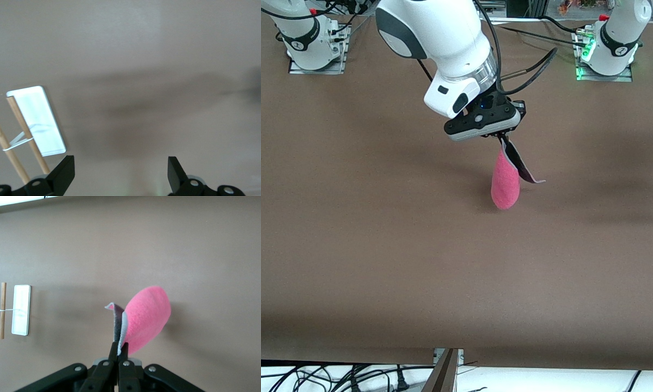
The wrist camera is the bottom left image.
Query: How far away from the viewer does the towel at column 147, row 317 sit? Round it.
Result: 0.19 metres
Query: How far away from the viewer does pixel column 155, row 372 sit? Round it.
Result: 0.11 metres
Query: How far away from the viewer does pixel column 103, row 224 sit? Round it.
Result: 0.62 metres
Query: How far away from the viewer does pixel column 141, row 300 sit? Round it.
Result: 0.21 metres
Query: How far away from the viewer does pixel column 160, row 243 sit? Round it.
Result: 0.54 metres
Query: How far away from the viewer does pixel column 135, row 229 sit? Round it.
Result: 0.57 metres
